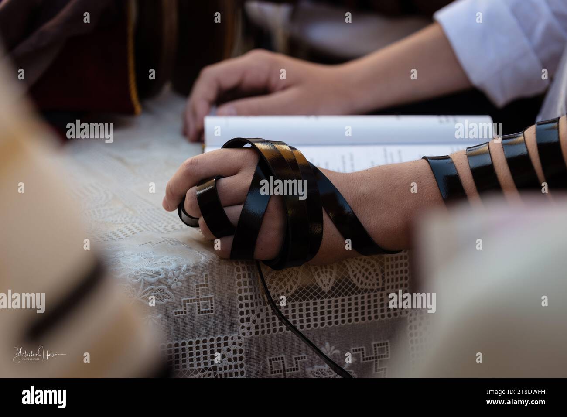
Checking: how far is the open book seen at (x=354, y=136) from point (x=269, y=295) in mm? Best guess: 181 mm.
Give me the range from the camera to the open book. I need it in mm. I'd say 618 mm.
200 mm: is point (x=524, y=194) farther than that from the camera? Yes.
From this vantage point, how far off is point (x=101, y=202) in mm? About 561 mm from the camera.
